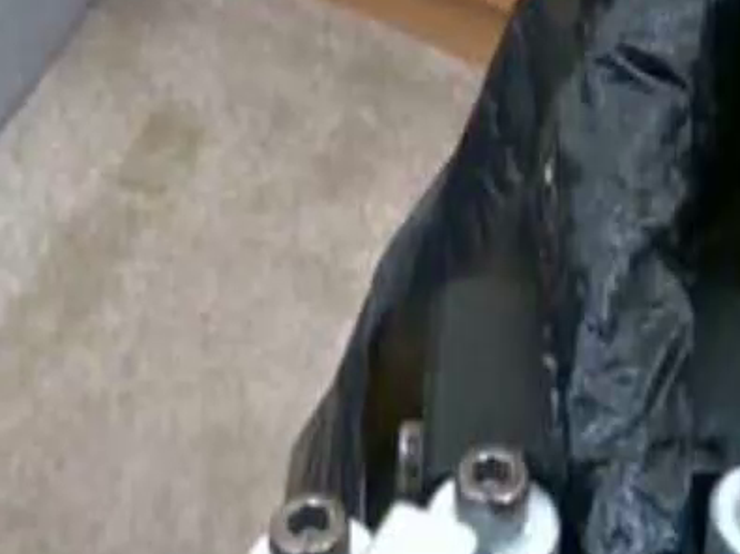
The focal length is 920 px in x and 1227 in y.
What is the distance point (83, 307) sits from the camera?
60.7 cm

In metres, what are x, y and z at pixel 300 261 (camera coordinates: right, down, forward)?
(-0.047, -0.009, 0.668)

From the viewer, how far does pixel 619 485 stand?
0.304 ft

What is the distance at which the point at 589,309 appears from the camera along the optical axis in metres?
0.102

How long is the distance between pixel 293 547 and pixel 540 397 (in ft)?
0.099

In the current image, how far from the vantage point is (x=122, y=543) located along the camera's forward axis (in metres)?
0.512

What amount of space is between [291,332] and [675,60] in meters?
0.520

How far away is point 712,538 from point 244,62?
2.421 ft

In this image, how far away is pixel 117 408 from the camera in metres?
0.565

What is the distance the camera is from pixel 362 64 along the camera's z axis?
833 millimetres

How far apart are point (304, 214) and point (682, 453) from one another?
2.000 feet

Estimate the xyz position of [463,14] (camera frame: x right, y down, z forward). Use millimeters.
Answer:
(89, -183, 847)

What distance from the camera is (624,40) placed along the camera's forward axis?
0.380 ft

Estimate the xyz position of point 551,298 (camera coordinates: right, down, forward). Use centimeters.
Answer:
(2.2, 0.2, 10.8)

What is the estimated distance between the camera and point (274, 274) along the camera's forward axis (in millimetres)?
656

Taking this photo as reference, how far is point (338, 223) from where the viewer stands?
0.698m

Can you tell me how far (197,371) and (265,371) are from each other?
0.135 feet

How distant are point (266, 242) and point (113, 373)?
0.453 ft
